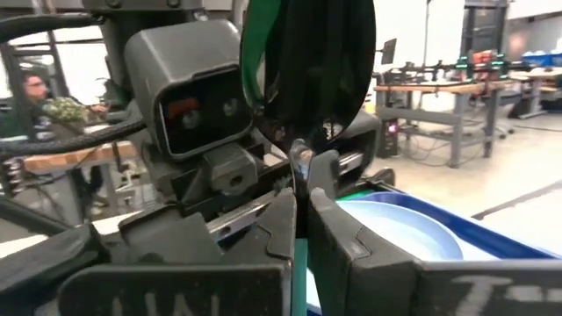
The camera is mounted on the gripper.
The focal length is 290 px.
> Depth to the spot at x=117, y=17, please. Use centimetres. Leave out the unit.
13.4
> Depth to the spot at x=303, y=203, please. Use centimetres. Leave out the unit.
9.4
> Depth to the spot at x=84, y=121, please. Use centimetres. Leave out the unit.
148.5
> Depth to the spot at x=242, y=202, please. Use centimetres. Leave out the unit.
13.8
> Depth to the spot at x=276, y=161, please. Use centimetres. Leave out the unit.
14.0
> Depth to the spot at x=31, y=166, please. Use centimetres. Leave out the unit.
121.1
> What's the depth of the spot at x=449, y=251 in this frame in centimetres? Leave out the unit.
34.3
